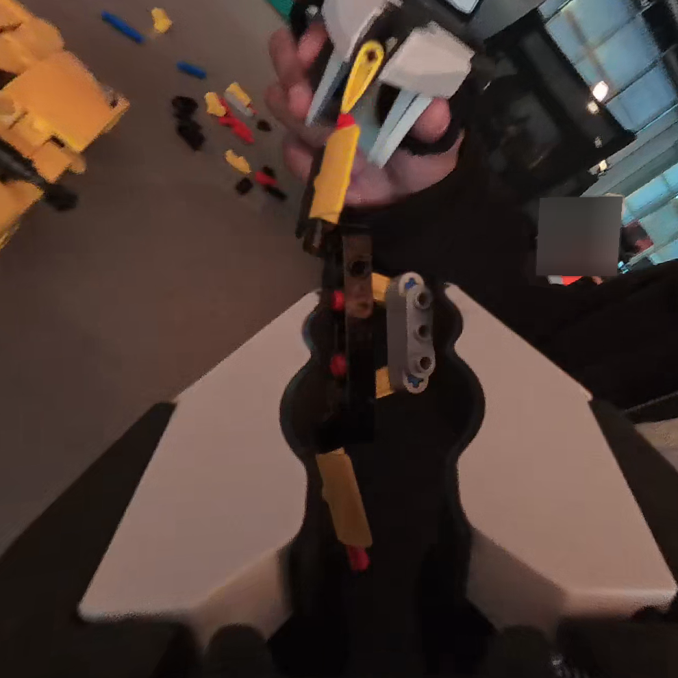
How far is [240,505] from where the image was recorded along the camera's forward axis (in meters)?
0.077

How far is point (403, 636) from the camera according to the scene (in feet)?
0.641

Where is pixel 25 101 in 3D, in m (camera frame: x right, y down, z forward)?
(-0.089, -0.069, 0.170)

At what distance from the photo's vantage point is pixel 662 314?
14.72 inches

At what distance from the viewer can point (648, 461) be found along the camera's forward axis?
7.8cm

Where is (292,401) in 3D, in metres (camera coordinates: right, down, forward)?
(-0.007, 0.011, 0.096)

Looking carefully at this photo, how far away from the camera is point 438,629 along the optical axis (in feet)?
0.672

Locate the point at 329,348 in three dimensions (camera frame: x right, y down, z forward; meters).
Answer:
(-0.001, 0.002, 0.129)

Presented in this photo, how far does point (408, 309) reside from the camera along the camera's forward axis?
136 millimetres

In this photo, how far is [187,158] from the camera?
317 millimetres

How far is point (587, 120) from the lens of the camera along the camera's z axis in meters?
1.165

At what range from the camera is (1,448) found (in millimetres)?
158
